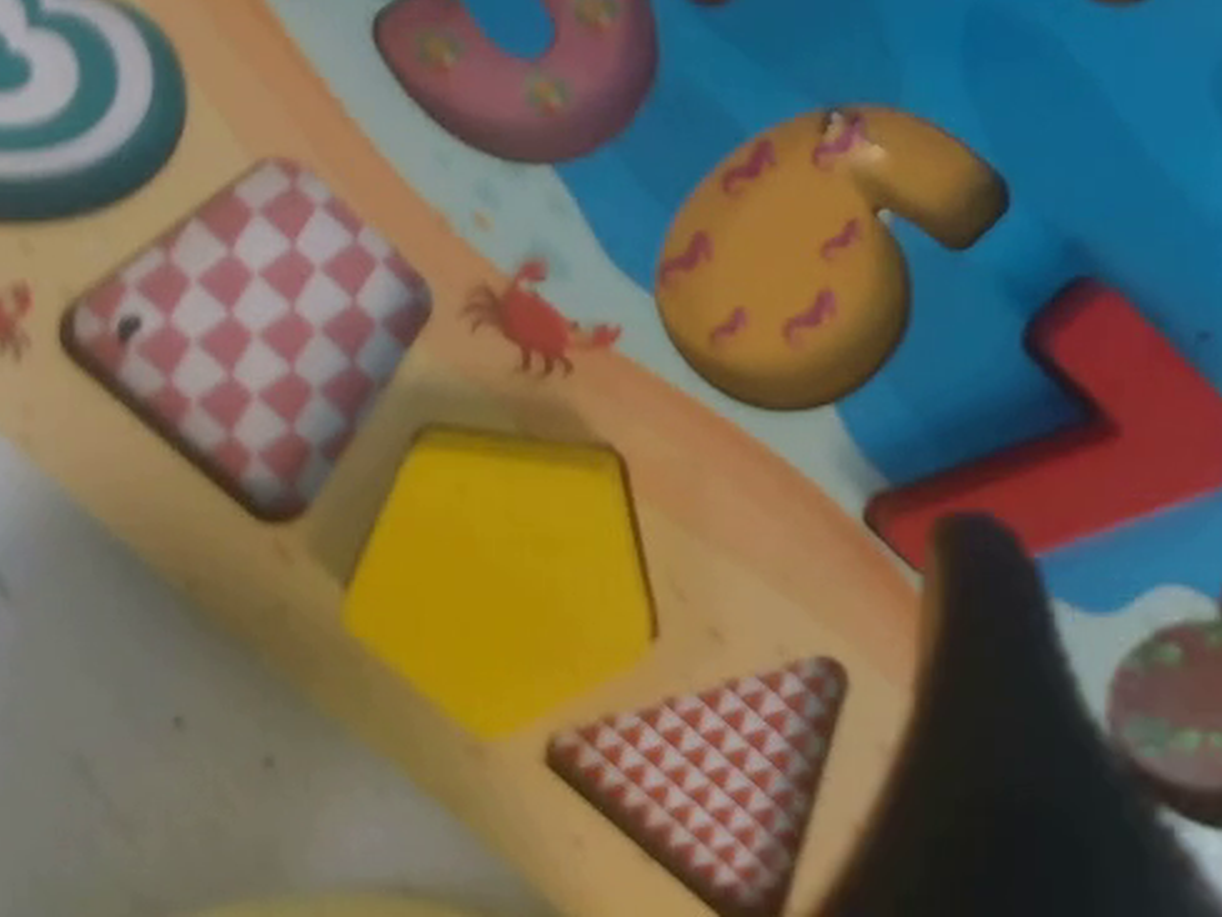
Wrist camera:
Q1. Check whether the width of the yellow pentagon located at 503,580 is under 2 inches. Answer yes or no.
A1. yes

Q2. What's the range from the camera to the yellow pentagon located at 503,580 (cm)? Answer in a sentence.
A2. The distance between the lens and the yellow pentagon located at 503,580 is 17.3 centimeters.

